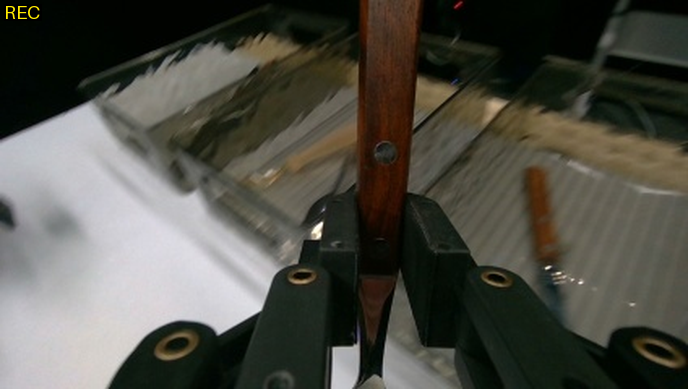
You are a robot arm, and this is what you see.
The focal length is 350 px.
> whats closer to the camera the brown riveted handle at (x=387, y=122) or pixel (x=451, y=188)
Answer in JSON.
{"value": "brown riveted handle at (x=387, y=122)"}
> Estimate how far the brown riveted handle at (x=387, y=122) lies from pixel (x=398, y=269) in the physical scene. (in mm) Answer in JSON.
{"value_mm": 38}
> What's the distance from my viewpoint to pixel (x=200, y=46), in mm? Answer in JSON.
{"value_mm": 440}
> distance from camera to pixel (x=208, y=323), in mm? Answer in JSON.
{"value_mm": 243}
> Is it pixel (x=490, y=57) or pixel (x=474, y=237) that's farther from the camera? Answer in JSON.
{"value": "pixel (x=490, y=57)"}
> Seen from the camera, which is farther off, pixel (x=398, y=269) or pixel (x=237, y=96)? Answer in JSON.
{"value": "pixel (x=237, y=96)"}
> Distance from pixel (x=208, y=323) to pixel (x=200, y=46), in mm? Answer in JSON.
{"value_mm": 350}
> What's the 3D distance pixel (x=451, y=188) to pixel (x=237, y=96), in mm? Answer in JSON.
{"value_mm": 206}
